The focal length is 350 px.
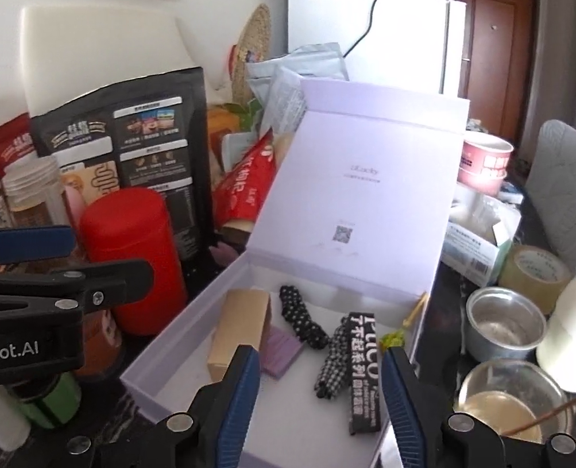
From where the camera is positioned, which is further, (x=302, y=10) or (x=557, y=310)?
(x=302, y=10)

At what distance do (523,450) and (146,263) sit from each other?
0.16 meters

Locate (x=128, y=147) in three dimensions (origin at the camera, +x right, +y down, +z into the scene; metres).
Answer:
(-0.197, -0.108, 0.396)

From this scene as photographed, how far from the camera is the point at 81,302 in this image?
4.07 inches

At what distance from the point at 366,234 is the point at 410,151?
12.5cm

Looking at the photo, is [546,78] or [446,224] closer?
[446,224]

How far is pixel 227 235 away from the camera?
18.79 inches

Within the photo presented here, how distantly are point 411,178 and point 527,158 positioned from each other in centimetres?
354.6

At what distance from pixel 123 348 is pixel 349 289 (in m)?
0.27

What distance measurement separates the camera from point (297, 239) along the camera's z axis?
41.5cm

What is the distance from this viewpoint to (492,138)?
0.47 meters

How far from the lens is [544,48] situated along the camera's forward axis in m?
2.42

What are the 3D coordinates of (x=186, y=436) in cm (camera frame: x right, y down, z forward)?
(-2.5, 4.7, 7.1)

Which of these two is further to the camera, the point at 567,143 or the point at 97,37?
the point at 567,143

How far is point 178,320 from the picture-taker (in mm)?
334

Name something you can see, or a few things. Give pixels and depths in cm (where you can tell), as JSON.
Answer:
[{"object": "glass cup", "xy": [518, 403]}, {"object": "steel bowl", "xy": [506, 329], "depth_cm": 35.4}]

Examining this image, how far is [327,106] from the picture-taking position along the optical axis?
18.68 inches

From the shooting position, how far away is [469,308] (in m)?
0.33
